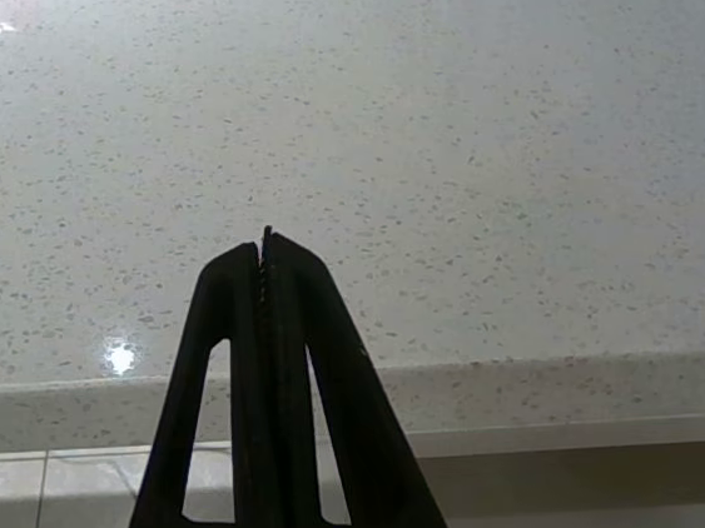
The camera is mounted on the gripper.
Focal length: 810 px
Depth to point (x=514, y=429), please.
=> 0.339m
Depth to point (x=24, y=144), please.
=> 0.405m
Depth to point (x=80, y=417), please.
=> 0.290m
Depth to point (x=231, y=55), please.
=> 0.490m
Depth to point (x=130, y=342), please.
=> 0.305m
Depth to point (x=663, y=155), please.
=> 0.430m
